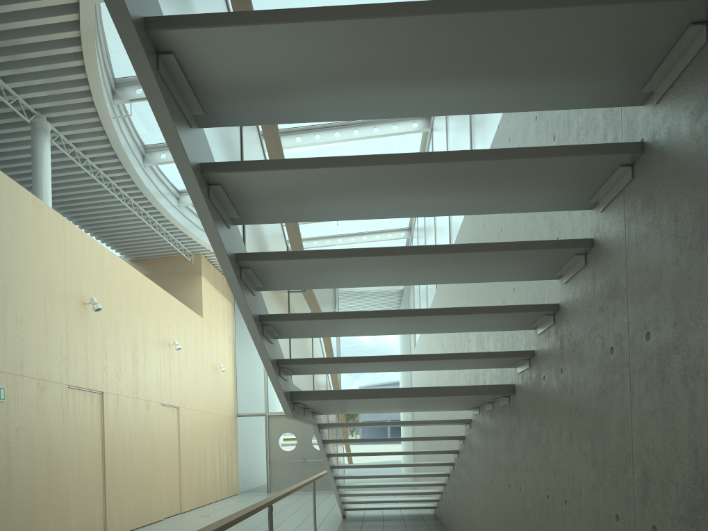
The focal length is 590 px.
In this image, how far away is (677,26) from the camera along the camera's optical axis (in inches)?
73.5

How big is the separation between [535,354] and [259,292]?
160 centimetres

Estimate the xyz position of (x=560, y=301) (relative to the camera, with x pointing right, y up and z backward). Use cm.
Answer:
(102, -18, -301)

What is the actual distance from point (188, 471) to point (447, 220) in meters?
7.02

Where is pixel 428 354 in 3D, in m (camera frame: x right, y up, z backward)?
(0.44, -0.51, -3.47)

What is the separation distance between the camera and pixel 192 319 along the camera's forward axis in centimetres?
1244

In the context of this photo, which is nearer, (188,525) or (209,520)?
(188,525)

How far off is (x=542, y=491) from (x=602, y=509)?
90 cm

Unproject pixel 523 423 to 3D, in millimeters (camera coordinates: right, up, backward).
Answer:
(1074, -966, -3615)

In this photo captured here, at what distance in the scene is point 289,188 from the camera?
2.37 meters

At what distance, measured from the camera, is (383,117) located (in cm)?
225

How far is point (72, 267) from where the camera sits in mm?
7738

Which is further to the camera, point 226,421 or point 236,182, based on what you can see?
point 226,421

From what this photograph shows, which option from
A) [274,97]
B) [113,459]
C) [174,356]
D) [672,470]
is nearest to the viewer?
[672,470]

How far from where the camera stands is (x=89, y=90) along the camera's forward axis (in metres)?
7.73

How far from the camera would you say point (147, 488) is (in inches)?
354

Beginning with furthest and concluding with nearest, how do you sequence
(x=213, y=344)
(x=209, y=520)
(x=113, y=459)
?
(x=213, y=344) → (x=209, y=520) → (x=113, y=459)

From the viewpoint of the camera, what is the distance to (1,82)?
7.25m

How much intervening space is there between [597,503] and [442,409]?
3.03 m

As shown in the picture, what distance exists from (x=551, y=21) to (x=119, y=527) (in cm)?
833

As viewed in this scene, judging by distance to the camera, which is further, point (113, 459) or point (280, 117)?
point (113, 459)

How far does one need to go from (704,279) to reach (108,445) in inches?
314

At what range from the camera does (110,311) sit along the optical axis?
865 centimetres
